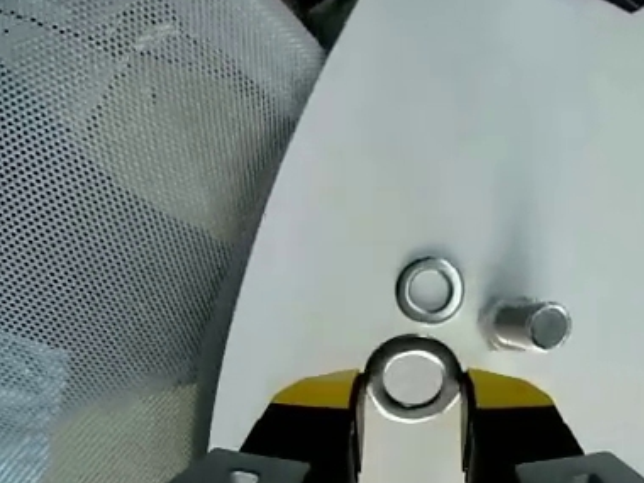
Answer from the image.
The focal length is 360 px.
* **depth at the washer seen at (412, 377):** 0.176 metres
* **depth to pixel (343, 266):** 0.199 metres
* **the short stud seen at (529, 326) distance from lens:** 0.108 metres
